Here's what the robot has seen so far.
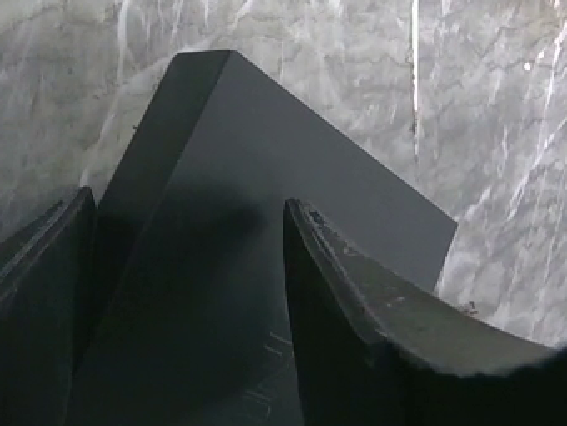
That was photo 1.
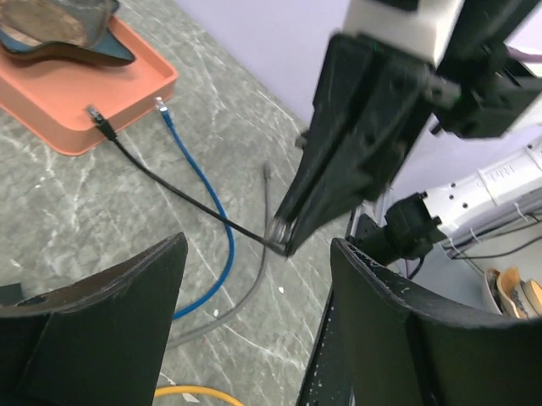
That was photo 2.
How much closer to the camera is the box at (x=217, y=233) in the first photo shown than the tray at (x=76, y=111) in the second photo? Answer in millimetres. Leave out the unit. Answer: 244
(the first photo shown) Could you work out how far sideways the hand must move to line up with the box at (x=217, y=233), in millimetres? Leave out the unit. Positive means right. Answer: +7
